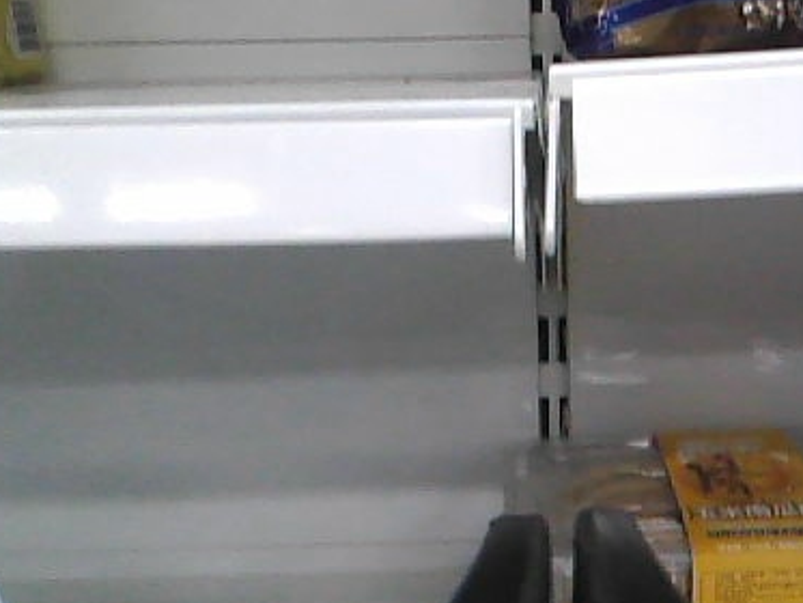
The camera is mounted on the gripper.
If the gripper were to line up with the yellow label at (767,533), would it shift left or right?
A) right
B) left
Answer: A
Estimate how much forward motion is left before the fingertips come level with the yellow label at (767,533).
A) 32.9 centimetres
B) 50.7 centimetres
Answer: A
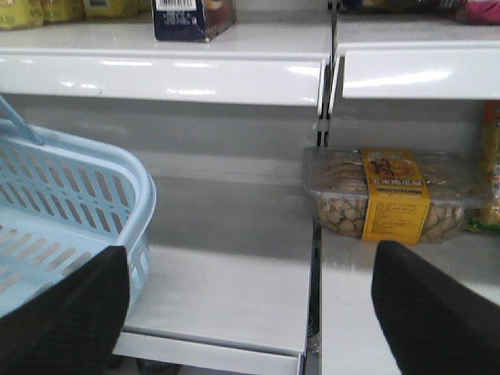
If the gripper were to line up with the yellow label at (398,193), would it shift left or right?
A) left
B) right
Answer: B
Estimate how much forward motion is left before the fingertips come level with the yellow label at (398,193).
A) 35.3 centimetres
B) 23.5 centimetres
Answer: A
